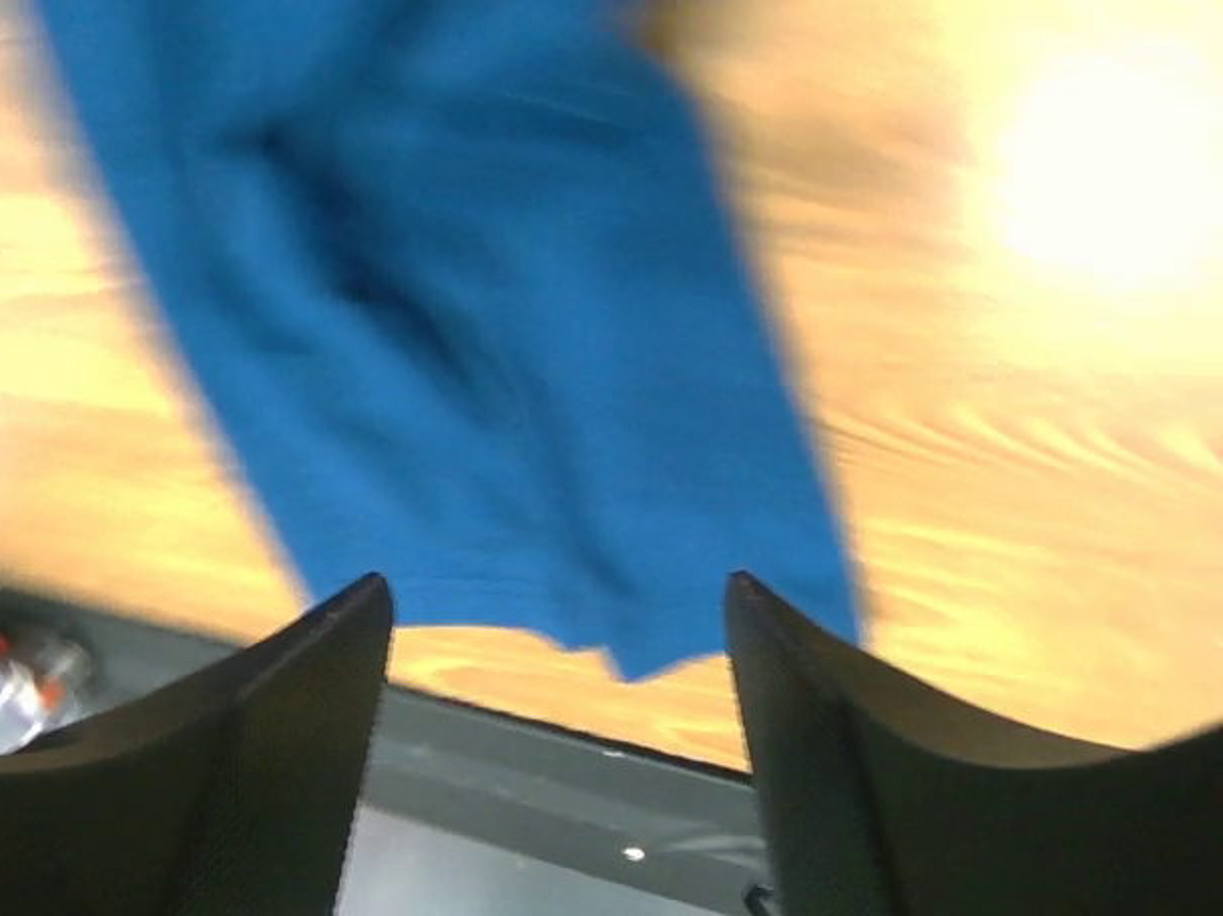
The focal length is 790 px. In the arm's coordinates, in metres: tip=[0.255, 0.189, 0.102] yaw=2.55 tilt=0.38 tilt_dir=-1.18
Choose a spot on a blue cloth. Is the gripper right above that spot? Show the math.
Blue cloth: at (426, 225)
Where the gripper would land: (656, 382)
Error right in the image ≈ -0.062 m
Error up in the image ≈ 0.037 m
Image right, in the arm's axes = (cos(yaw), sin(yaw)) = (cos(2.55), sin(2.55)) = (-0.830, 0.558)
Image up, in the arm's axes = (-sin(yaw), cos(yaw)) = (-0.558, -0.830)
Move = error right · image right + error up · image up = -0.062 · (-0.830, 0.558) + 0.037 · (-0.558, -0.830) = (0.031, -0.065) m
Goal = tip + move = (0.255, 0.189) + (0.031, -0.065) = (0.286, 0.124) m
Length of the move = √(0.031² + (-0.065)²) = 0.072 m
Lined up (within 0.02 m)? 0.072 ≥ 0.02, so no
